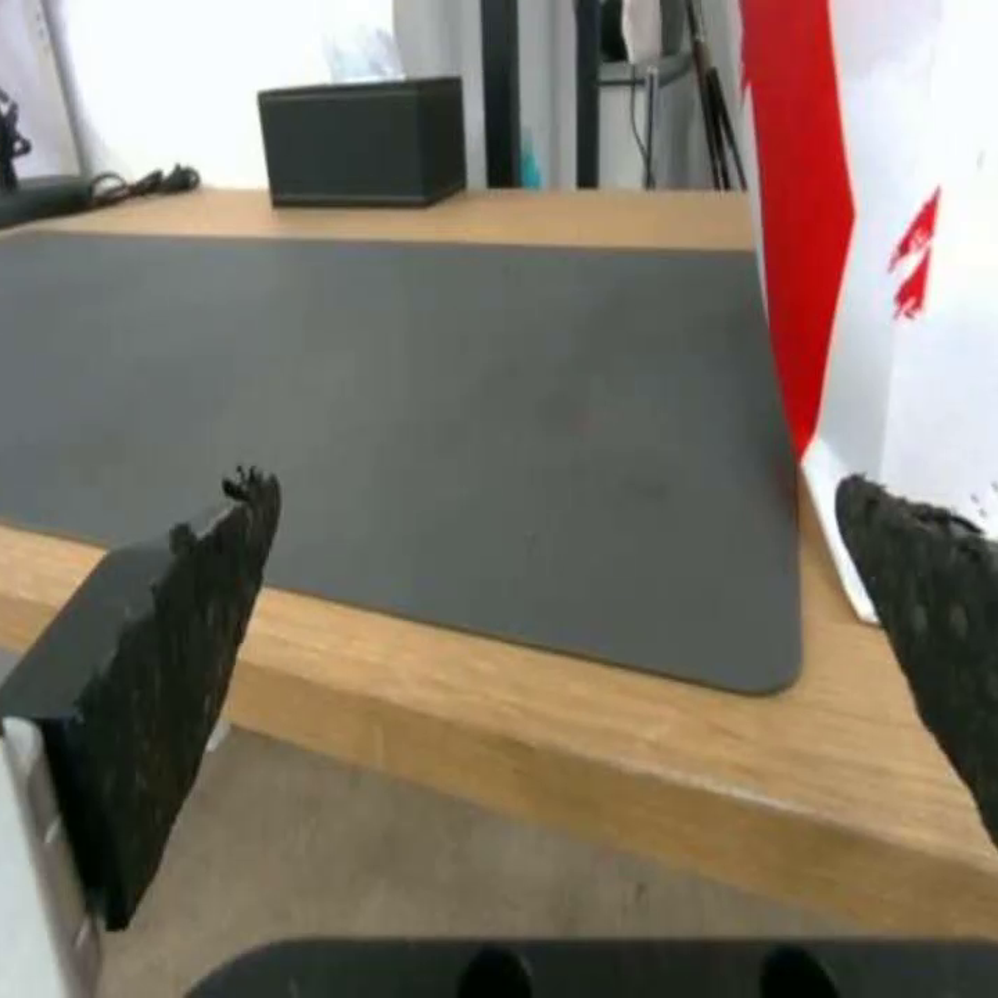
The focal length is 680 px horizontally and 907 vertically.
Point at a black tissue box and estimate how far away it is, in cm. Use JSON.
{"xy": [347, 143], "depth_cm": 74.6}
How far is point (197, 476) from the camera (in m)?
0.28
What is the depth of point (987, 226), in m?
0.16
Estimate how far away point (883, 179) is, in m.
0.17
